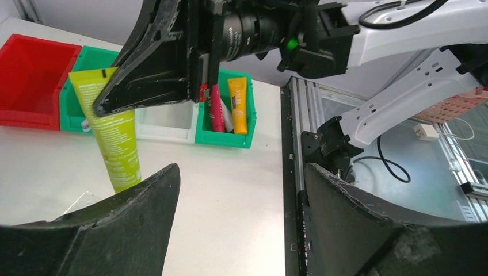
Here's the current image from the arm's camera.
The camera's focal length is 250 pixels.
[request] What is the separation between the fingertips and the lime green toothpaste tube seen at (x=112, y=126)?
[reply] 5.2 inches
[request] What distance lies between the pink-red toothpaste tube seen at (x=214, y=103) and the tips of the gripper?
[reply] 16.4 inches
